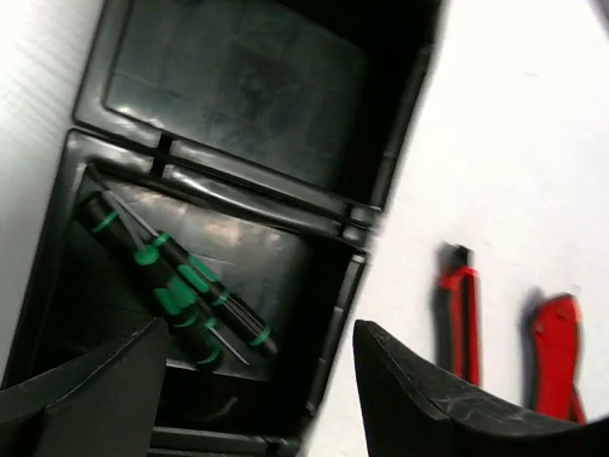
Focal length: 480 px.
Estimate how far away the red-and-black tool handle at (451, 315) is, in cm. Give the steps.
Physical size ≈ 3.0 cm
Opposite edges: (435, 316), (477, 315)
Size in the image = √((477 − 435)² + (316 − 315)²) = 42 px
Depth = focal length × physical size ÷ size in the image = 480 × 3.0 ÷ 42 = 34.3 cm
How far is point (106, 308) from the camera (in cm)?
26.3
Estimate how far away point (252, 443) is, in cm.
22.8
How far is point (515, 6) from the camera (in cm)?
33.4
